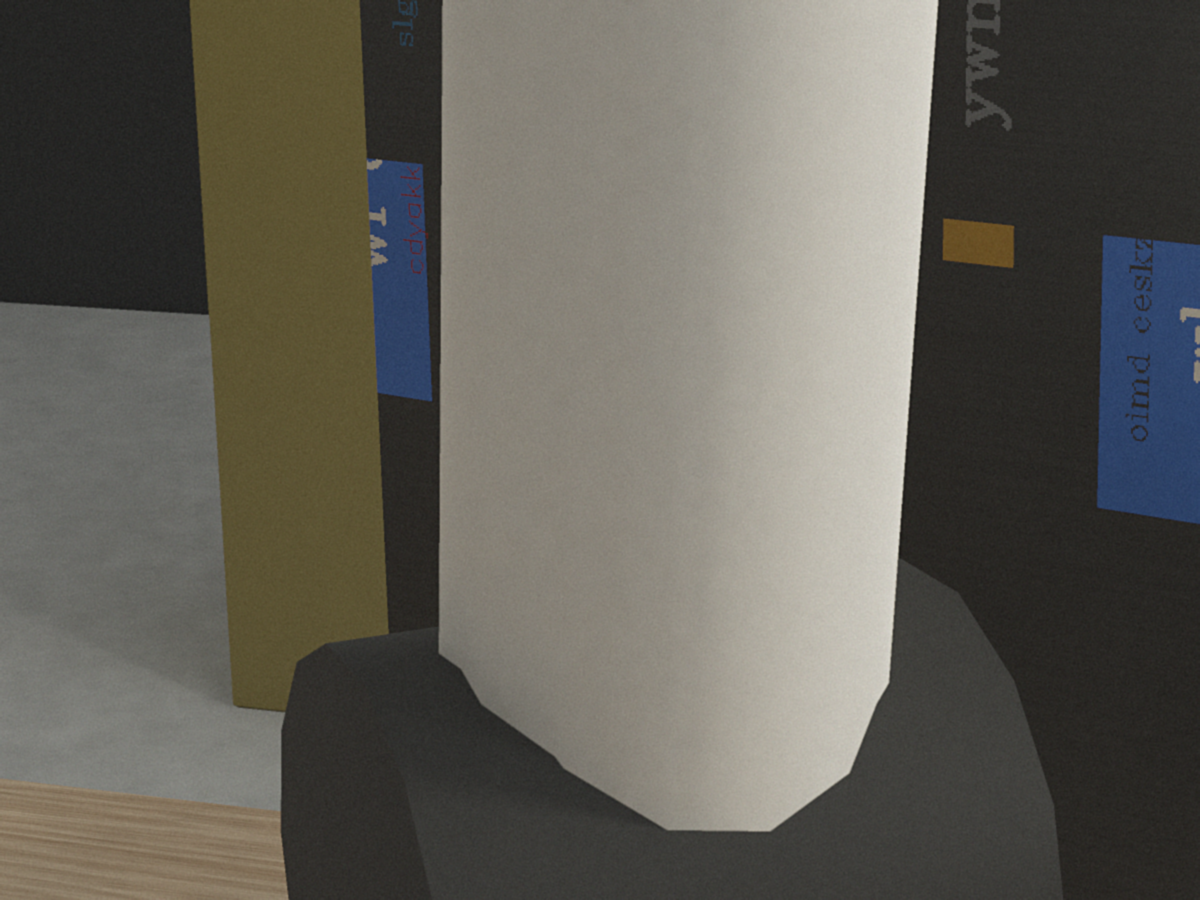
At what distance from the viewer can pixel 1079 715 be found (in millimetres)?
542

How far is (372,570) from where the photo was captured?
2.882 m

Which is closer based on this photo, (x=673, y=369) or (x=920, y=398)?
(x=673, y=369)

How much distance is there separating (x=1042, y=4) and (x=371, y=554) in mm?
2390

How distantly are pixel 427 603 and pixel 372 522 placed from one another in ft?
7.378

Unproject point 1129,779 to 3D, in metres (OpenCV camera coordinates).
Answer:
(0.096, 0.060, 0.540)

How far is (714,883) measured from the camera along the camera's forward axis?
39.4 cm

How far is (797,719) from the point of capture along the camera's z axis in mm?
395

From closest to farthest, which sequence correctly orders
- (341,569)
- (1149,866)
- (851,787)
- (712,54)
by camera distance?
(712,54)
(851,787)
(1149,866)
(341,569)

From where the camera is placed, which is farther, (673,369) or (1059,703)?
(1059,703)

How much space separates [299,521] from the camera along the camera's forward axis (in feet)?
9.496

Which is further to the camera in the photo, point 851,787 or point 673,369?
point 851,787

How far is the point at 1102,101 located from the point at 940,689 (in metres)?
0.139

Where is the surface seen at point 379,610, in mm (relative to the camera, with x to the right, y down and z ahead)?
(-214, 156, 2891)

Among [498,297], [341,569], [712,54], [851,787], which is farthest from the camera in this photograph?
[341,569]

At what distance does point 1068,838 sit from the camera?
0.550 m

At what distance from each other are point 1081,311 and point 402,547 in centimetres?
17.0

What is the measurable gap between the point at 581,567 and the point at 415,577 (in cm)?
24.8

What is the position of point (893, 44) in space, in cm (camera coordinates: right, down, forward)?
(3.6, -5.0, 36.5)

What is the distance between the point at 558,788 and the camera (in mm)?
393

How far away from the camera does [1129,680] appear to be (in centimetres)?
53.5

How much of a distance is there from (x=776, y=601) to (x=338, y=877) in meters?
0.084

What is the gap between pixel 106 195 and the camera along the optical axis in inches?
183.87
